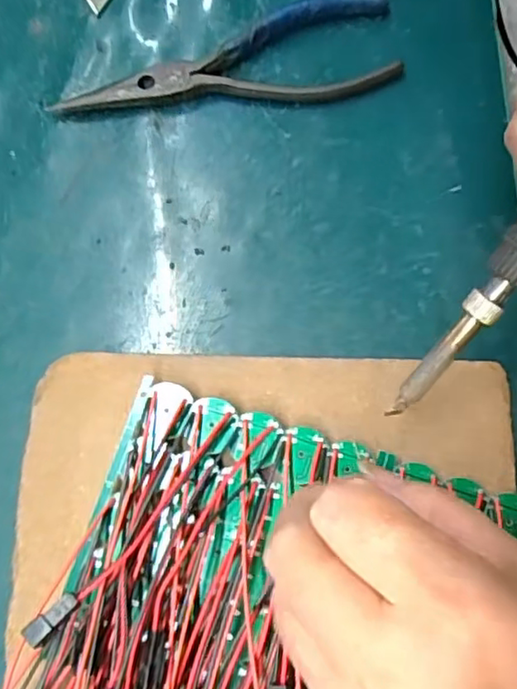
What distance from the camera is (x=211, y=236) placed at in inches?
10.90

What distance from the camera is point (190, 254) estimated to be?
27.6 cm

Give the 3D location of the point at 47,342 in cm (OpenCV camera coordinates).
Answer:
(-8.9, -0.1, 27.5)

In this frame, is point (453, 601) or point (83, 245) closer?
point (453, 601)

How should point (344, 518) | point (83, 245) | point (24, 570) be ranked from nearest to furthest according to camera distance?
point (344, 518) < point (24, 570) < point (83, 245)

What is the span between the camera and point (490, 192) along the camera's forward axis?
0.265 metres

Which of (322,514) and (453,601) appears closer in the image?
(453,601)

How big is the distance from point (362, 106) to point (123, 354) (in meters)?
0.154

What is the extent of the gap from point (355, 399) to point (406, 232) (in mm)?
77

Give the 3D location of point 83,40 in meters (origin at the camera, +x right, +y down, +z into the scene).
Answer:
(-0.082, -0.144, 0.304)

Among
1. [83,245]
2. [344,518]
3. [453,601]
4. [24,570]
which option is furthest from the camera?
[83,245]

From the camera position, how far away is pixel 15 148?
29.7 centimetres

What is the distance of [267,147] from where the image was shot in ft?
0.931

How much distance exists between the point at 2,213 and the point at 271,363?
141 mm

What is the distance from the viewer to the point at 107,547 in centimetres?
23.6

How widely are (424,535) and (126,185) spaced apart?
20.5cm

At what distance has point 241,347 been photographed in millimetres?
266

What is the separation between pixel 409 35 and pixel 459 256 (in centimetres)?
11.4

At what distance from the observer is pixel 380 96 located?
0.282 m

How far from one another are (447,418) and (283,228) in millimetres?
108

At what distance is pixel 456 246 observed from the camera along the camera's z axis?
26.2 cm

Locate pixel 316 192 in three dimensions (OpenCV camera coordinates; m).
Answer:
(0.026, -0.068, 0.276)
